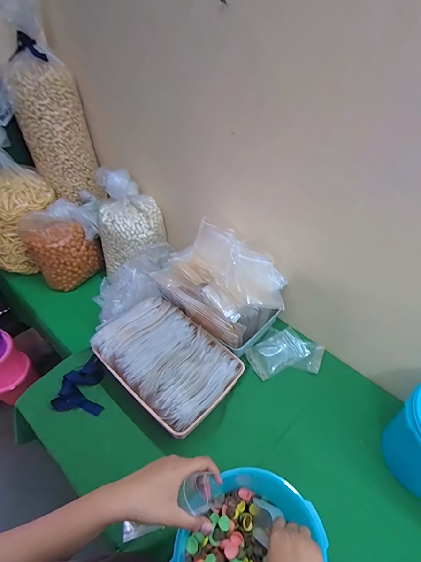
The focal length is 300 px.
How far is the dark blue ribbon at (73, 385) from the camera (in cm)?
73.4
